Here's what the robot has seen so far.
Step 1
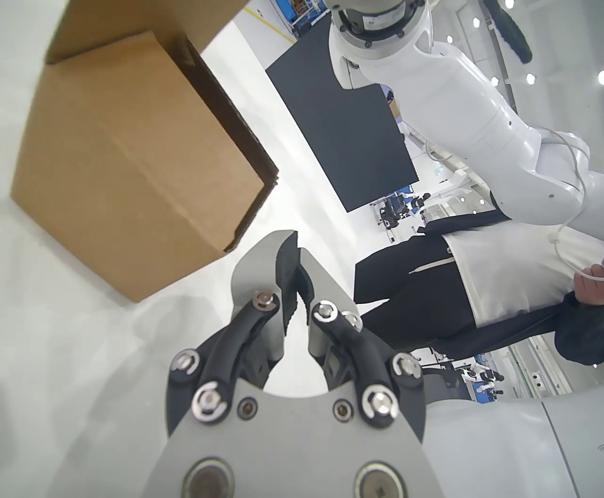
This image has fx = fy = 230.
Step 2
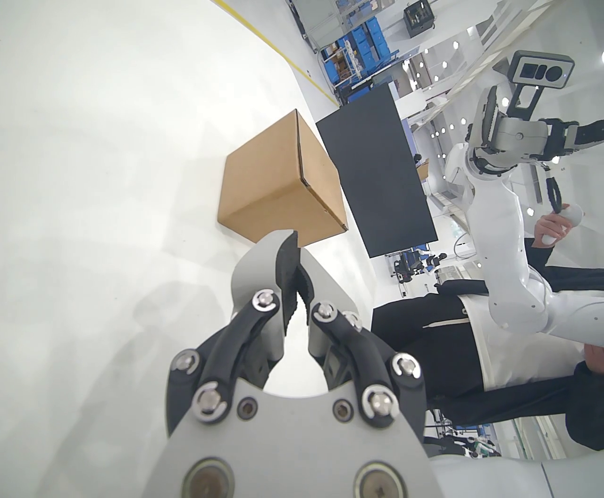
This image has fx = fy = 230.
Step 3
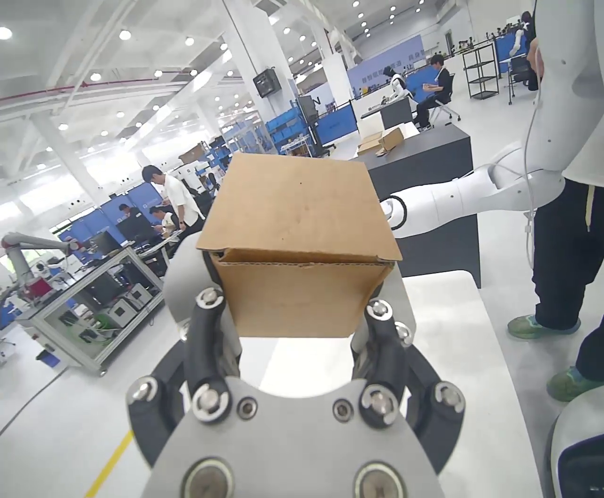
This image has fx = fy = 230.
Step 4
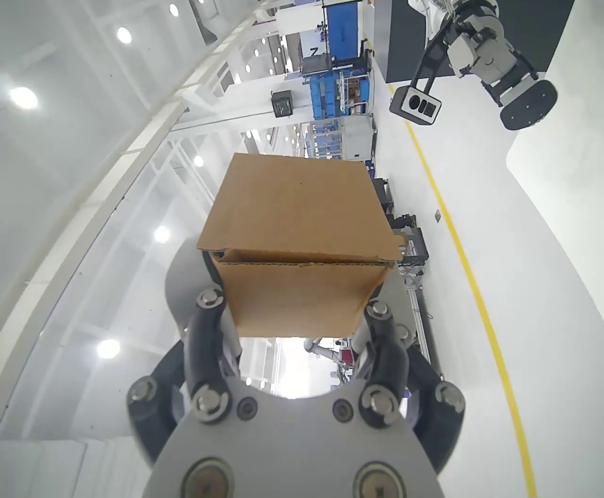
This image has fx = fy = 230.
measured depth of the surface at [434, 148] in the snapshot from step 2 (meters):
6.667
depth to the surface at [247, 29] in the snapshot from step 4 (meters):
7.315
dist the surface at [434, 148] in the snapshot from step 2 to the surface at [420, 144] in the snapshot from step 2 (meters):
0.441
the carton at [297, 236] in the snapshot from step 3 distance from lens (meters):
0.097
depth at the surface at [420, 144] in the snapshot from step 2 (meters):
6.742
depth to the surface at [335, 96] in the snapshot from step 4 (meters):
6.337
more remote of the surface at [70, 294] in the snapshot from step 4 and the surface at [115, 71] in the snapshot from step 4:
surface at [115, 71] in the snapshot from step 4
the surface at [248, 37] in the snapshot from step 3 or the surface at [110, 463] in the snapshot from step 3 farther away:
surface at [248, 37] in the snapshot from step 3
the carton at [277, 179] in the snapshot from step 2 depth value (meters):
0.160
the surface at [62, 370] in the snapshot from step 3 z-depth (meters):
2.762
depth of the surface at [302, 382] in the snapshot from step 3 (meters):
0.606
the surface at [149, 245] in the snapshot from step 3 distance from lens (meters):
2.979
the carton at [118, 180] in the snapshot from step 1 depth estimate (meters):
0.076
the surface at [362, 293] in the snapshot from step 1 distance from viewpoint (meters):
0.876
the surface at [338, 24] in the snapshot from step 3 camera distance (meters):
6.414
